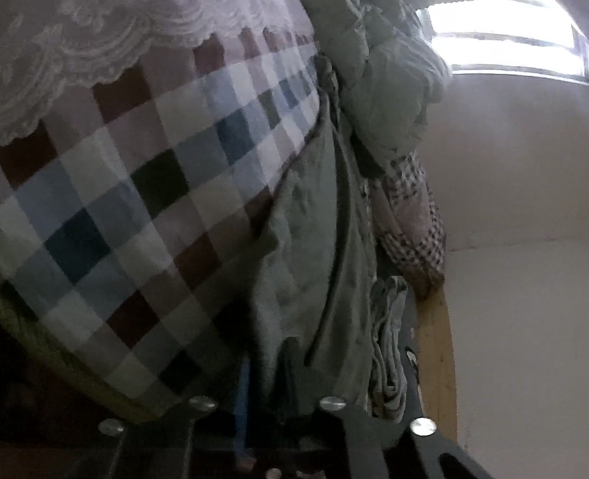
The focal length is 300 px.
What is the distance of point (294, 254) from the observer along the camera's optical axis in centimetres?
19.9

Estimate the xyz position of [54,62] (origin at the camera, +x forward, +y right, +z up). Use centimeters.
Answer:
(6.5, -8.2, 6.8)

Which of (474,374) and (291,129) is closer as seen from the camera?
(291,129)

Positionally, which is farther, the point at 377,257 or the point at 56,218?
the point at 377,257

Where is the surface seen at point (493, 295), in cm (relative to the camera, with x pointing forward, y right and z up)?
(145.8, 120.4, -29.3)

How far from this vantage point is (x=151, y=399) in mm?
136

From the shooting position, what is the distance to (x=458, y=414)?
3.373 ft

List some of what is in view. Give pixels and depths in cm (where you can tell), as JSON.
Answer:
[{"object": "checked sheet", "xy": [118, 207], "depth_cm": 10.9}, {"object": "white lace cloth", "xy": [46, 39]}, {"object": "small-checked pillow", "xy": [415, 226], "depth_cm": 119.8}, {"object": "white wall", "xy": [535, 178]}, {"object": "pale green garment", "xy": [314, 245], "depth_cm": 22.5}]

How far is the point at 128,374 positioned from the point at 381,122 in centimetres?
66.8

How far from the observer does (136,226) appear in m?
0.118

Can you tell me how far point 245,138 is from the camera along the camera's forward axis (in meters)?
0.154

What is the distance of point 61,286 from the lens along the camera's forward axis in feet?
0.309

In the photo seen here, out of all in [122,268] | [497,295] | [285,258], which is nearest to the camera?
[122,268]

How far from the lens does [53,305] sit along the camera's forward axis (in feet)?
0.302

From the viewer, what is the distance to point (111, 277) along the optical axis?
0.113m

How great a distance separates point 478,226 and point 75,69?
2043 mm

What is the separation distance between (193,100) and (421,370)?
1467 millimetres

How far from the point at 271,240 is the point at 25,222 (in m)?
0.126
